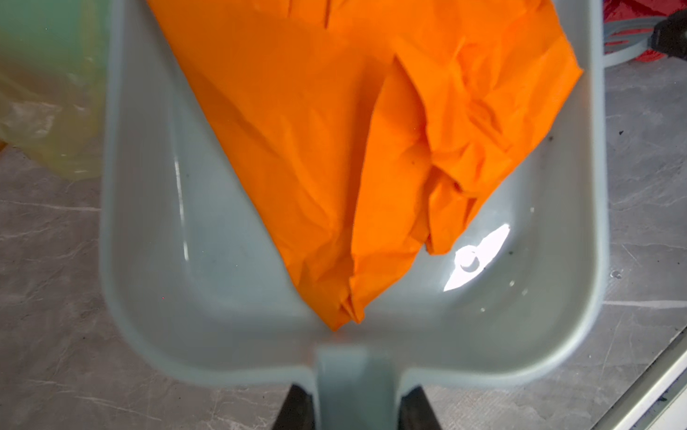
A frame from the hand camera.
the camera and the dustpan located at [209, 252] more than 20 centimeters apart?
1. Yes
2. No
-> 2
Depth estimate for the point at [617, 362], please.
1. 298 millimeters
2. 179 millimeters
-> 1
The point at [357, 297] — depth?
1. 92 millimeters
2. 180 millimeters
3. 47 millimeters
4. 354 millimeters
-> 1
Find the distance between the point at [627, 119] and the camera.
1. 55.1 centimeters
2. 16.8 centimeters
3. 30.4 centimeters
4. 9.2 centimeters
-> 3
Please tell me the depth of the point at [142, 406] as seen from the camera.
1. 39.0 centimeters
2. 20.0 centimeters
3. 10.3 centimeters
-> 1
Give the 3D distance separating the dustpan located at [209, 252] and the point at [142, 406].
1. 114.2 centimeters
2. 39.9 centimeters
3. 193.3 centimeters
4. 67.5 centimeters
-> 2
